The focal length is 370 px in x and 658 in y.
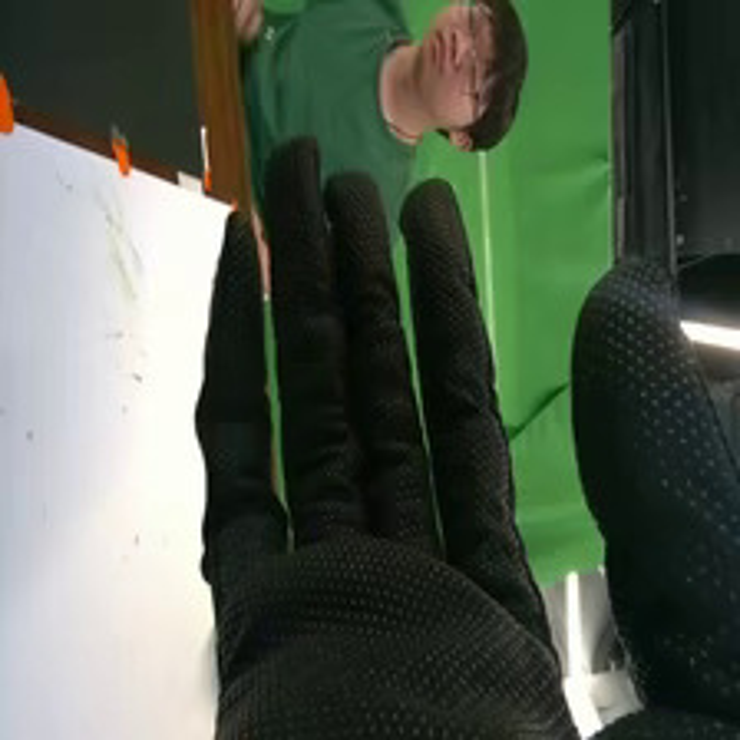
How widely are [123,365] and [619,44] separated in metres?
3.343

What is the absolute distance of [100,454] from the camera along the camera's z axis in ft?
0.727

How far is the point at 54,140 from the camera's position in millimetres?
204

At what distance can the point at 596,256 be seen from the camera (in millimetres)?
1386

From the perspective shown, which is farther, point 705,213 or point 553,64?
point 705,213

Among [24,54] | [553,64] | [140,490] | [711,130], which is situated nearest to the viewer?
[24,54]

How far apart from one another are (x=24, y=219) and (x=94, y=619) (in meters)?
0.125

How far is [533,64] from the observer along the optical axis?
131.3 cm

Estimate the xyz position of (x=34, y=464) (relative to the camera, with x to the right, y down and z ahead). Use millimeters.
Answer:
(-166, 27, 181)

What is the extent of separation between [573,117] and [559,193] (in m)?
0.153

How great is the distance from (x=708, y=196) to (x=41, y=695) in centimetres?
299.7

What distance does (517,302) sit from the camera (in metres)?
1.417

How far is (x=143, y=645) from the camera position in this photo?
24.5cm

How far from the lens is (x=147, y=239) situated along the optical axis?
0.906 feet

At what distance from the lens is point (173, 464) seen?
0.952 ft

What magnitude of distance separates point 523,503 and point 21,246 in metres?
1.496

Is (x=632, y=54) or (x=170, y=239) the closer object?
(x=170, y=239)

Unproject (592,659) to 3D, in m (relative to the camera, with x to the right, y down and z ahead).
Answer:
(1.559, 1.166, 2.631)

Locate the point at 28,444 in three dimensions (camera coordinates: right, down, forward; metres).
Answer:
(-0.167, 0.021, 0.179)

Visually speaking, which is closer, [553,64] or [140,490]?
[140,490]

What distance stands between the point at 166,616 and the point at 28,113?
0.195 meters

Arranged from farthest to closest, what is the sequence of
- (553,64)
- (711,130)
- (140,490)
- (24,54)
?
(711,130)
(553,64)
(140,490)
(24,54)

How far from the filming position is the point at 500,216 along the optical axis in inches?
54.58
